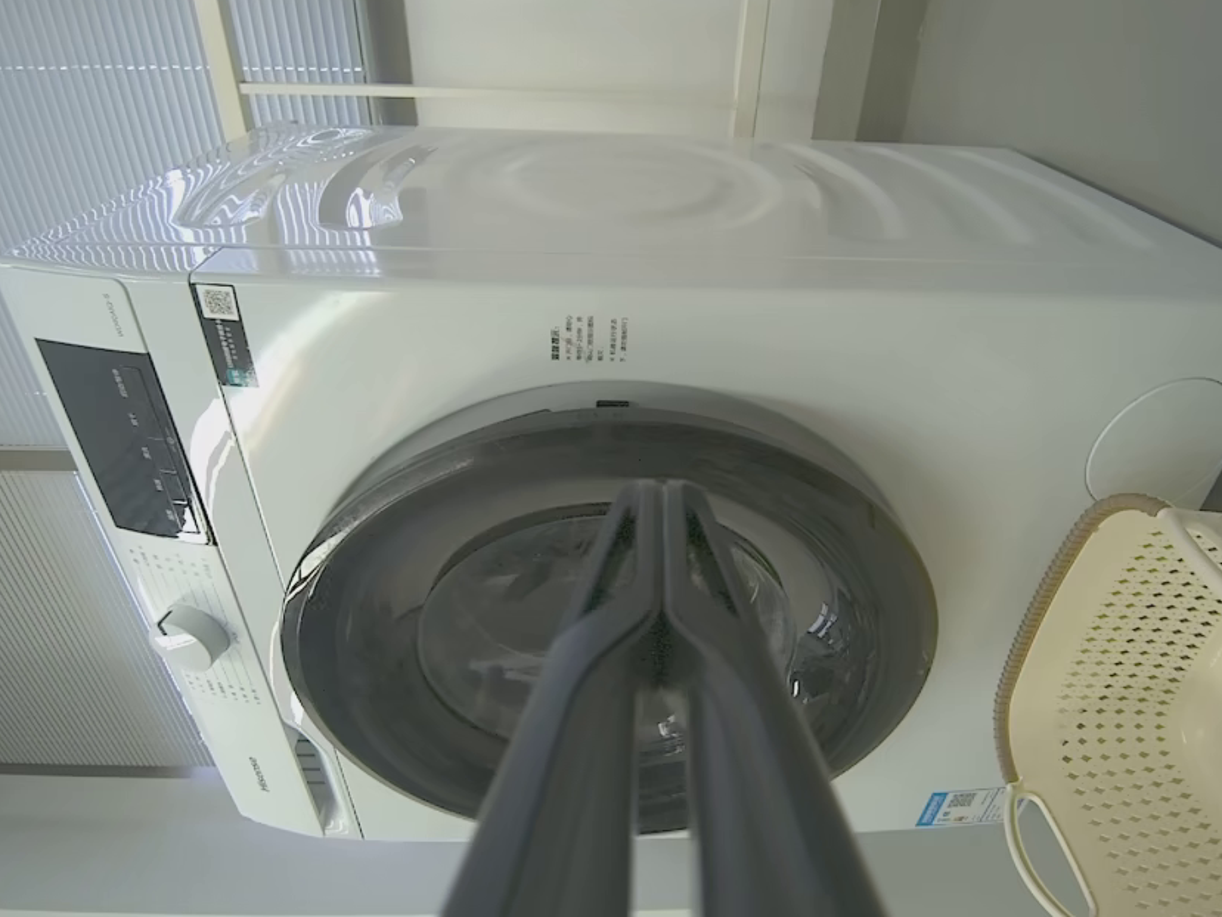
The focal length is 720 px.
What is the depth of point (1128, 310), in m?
0.42
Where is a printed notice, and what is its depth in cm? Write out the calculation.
Pixel: (589, 338)
Opposite edges: (548, 338), (629, 338)
Size in pixels = 629 - 548 = 81 px
Physical size ≈ 4.7 cm
Distance from the camera = focal length × physical size / size in pixels = 720 × 4.7 / 81 = 41.8 cm
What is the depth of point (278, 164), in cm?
56.3
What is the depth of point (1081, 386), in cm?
44.2
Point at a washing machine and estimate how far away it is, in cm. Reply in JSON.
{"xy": [399, 331], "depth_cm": 40.7}
